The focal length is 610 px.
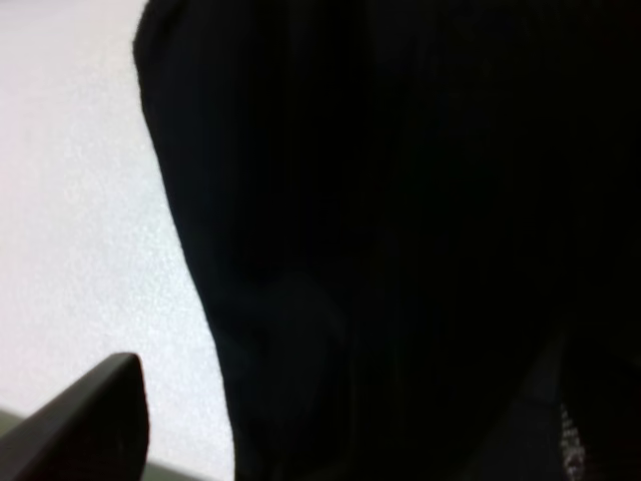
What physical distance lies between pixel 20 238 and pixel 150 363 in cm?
5.4

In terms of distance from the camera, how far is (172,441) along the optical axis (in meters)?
0.197

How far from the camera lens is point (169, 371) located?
188 millimetres

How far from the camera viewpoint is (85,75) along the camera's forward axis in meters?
0.159

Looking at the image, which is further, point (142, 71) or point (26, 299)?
point (26, 299)

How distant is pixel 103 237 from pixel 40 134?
33 mm

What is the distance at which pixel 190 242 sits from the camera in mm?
164

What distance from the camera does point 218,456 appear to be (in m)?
0.194

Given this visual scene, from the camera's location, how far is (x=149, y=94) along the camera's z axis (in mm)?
152

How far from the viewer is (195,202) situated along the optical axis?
158 millimetres

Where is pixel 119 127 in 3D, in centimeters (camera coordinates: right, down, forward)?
(-5.3, -2.9, 16.2)

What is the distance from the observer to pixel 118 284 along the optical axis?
0.596 feet

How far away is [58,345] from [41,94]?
0.262 ft

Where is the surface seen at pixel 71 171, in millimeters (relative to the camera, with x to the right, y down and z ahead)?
(-69, -18, 172)

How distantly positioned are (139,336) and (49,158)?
2.28 inches

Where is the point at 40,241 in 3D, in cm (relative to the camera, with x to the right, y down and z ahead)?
(-8.3, 0.1, 18.4)

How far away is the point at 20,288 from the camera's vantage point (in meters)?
0.193

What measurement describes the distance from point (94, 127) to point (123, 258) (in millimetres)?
38

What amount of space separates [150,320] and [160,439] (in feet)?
0.142
